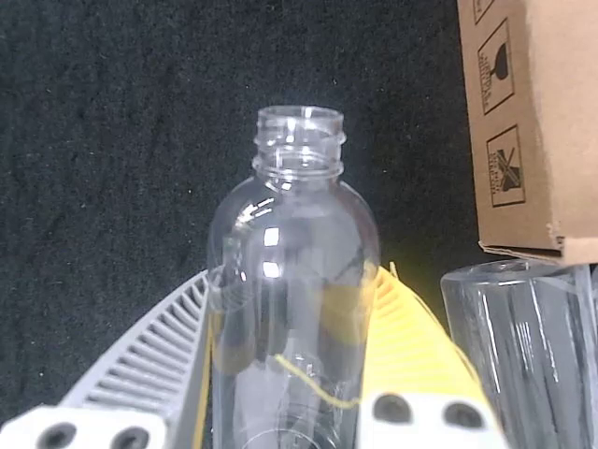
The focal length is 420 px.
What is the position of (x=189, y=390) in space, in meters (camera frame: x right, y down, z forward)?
(-0.020, 0.034, 0.086)

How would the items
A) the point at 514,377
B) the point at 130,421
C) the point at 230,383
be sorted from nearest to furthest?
the point at 130,421, the point at 230,383, the point at 514,377

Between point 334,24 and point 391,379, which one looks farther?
point 334,24

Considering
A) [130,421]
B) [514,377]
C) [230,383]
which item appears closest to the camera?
[130,421]

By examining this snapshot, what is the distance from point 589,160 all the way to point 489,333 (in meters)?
0.074

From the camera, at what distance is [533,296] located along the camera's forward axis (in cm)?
15.5

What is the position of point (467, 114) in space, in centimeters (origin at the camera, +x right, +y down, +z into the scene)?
(6.9, -4.0, 16.3)

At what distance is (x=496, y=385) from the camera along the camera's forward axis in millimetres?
155

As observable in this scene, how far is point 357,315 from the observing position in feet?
0.338

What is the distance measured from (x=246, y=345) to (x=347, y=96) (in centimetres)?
10.7

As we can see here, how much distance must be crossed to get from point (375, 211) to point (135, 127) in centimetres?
10.2

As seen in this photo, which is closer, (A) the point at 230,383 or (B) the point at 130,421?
(B) the point at 130,421

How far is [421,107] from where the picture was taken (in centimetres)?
16.5

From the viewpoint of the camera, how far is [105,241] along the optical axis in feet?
0.564

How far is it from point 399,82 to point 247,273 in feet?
0.353

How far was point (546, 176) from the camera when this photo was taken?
0.361 feet

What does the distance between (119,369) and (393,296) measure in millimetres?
67

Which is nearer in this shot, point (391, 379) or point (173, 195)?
point (391, 379)

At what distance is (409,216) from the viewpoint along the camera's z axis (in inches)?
6.41

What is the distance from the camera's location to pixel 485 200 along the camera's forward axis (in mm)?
152

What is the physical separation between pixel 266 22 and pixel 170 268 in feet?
0.347

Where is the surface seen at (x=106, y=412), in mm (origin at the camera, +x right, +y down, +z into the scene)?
(-32, 34, 75)

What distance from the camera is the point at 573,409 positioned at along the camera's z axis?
0.152 m
